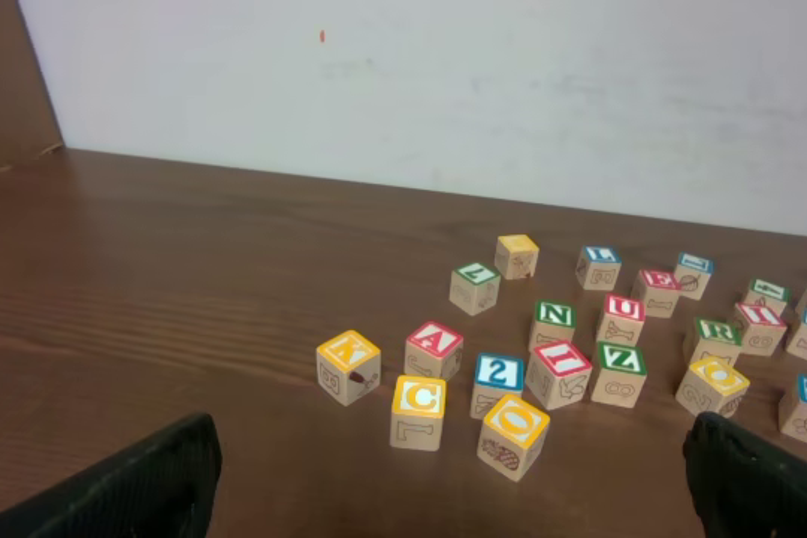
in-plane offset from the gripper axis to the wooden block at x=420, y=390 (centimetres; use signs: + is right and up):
-1.6, -11.7
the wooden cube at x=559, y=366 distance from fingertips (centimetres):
23.1
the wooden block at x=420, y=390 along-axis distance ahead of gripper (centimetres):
15.4
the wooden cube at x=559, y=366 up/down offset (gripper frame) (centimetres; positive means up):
-12.2
